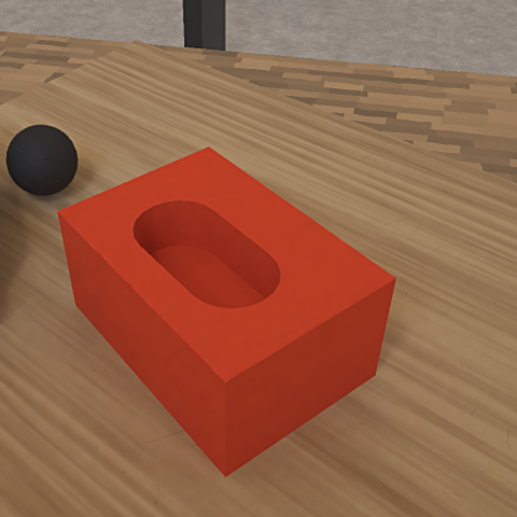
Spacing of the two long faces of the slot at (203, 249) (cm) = 4 centimetres
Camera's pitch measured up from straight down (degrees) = 49°
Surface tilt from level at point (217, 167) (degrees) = 0°
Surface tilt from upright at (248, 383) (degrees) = 0°
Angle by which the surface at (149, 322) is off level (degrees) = 90°
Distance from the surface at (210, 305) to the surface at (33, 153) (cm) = 17 centimetres
